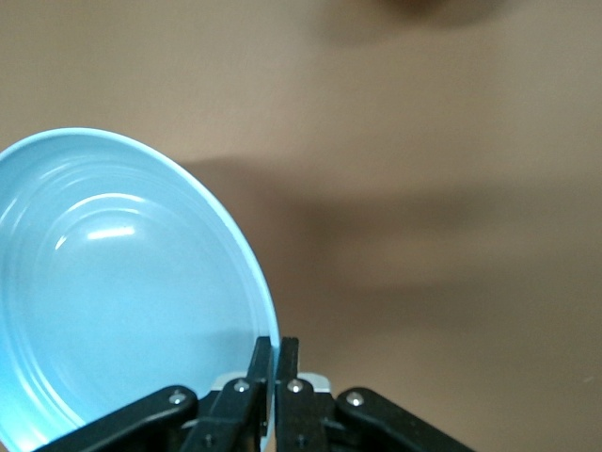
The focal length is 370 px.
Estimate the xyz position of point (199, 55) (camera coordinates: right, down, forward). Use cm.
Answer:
(-7.3, -12.1, 25.4)

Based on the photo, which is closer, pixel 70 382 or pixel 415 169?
pixel 70 382

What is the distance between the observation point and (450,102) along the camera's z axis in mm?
240

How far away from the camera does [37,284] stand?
0.592ft

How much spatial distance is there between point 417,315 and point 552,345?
100 mm

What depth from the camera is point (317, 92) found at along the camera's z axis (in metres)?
0.249

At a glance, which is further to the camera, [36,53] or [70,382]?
[36,53]

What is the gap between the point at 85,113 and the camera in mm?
271

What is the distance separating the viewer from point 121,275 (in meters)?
0.176

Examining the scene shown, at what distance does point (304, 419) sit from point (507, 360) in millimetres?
237

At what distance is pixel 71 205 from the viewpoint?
17.1 cm

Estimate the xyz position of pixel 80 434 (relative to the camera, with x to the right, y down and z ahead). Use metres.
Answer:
(-0.058, 0.054, 0.094)

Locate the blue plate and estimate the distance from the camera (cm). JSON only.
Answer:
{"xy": [123, 282], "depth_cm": 17.7}

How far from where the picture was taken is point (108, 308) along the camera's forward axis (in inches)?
7.08

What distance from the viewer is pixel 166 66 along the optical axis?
0.846 ft

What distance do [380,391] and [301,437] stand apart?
0.736ft

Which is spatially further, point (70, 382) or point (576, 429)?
point (576, 429)

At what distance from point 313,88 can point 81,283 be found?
18.4 cm
